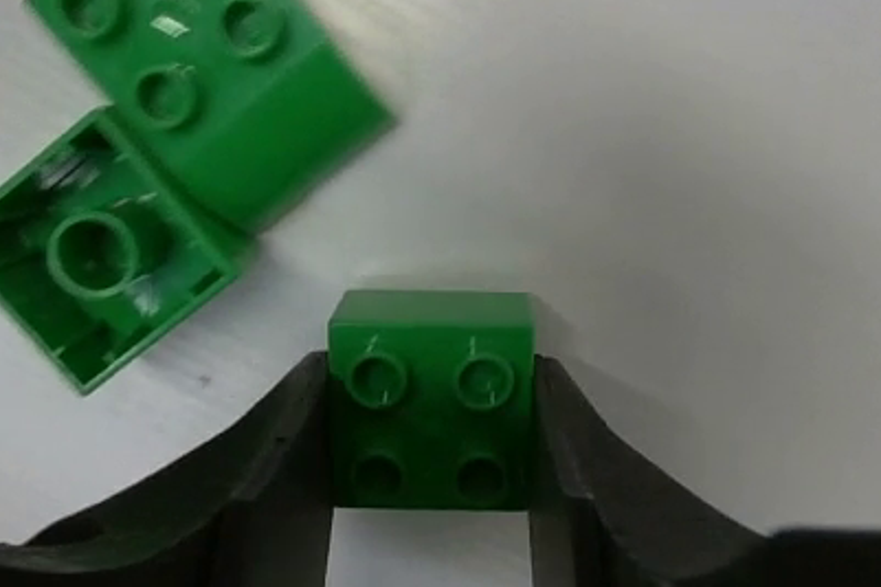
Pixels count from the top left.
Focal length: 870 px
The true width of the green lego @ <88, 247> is 3.2 cm.
